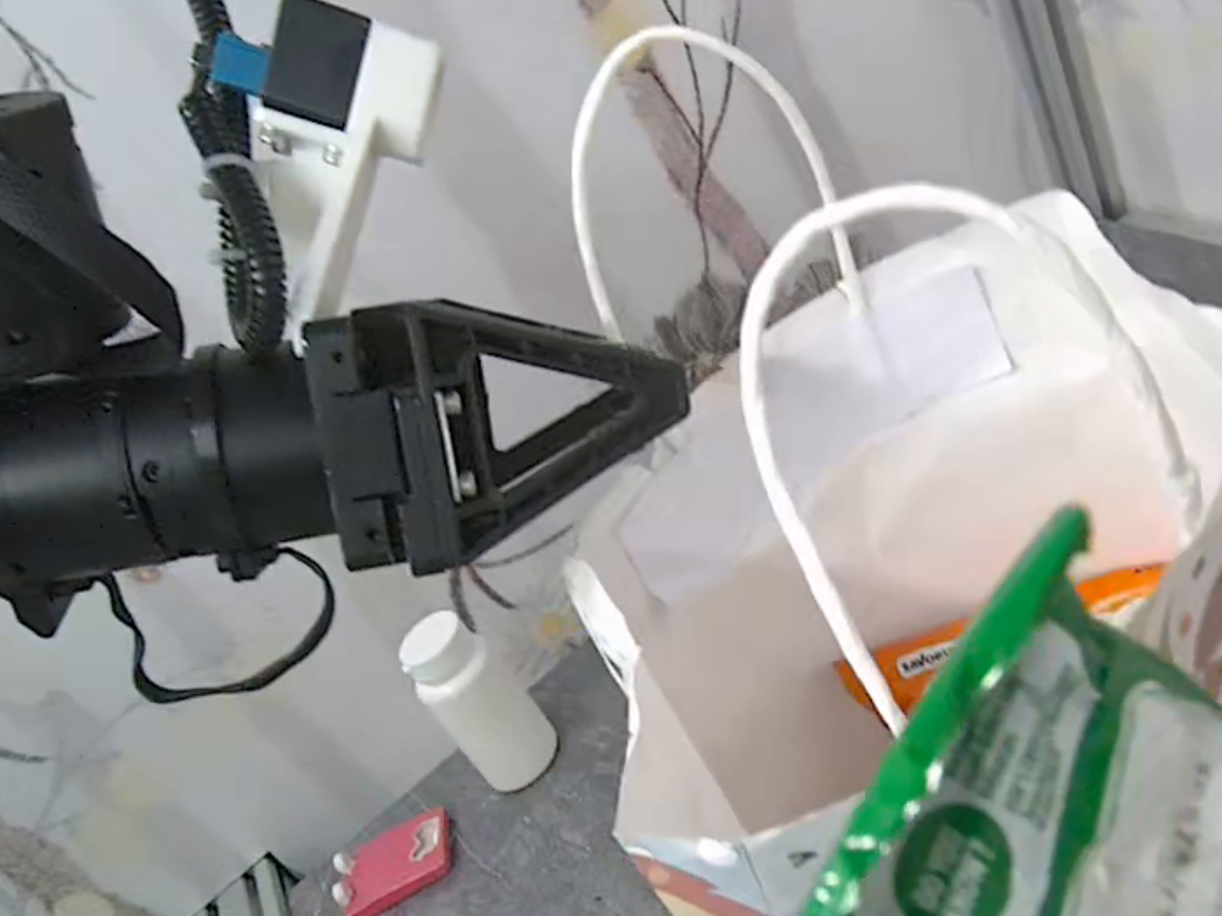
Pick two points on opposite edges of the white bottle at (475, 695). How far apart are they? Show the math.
Actual size ~ 11.6 cm
Endpoints: (418, 623), (538, 775)
Size in pixels = sqrt((538 - 418)**2 + (775 - 623)**2) = 194 px
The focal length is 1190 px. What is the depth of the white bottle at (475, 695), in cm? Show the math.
Distance from the camera = focal length * actual size / size in pixels = 1190 * 11.6 / 194 = 71.2 cm
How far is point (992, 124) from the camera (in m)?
0.832
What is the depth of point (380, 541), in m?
0.327
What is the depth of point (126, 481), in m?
0.337
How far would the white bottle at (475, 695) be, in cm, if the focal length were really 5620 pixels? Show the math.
Distance from the camera = focal length * actual size / size in pixels = 5620 * 11.6 / 194 = 336.0 cm
